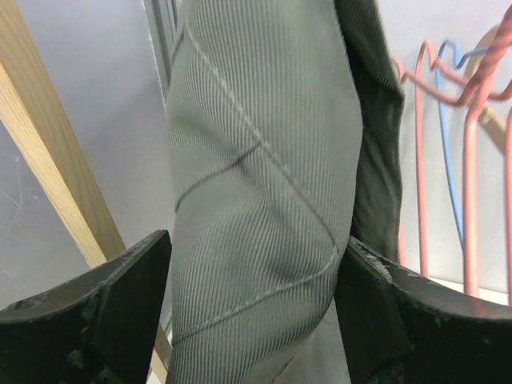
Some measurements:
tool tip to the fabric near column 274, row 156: 0.06m
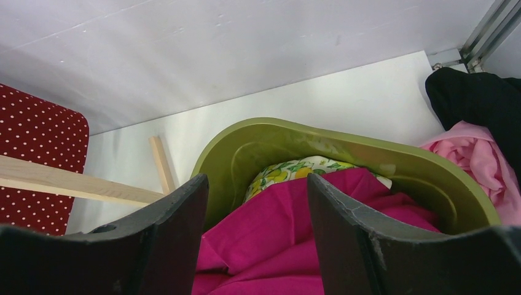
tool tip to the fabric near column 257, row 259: 0.17m
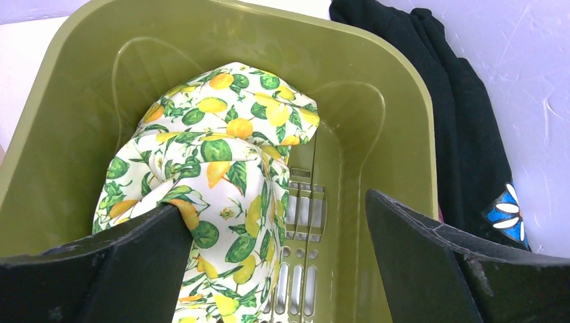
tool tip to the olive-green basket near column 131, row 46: 0.19m
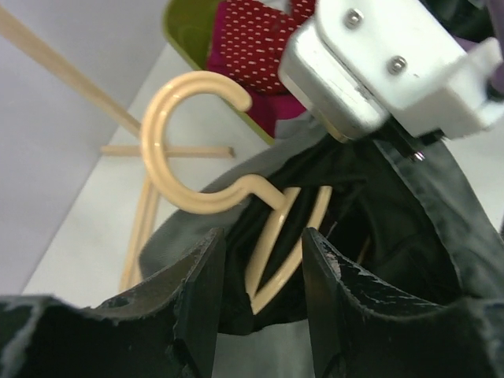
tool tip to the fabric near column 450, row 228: 0.15m
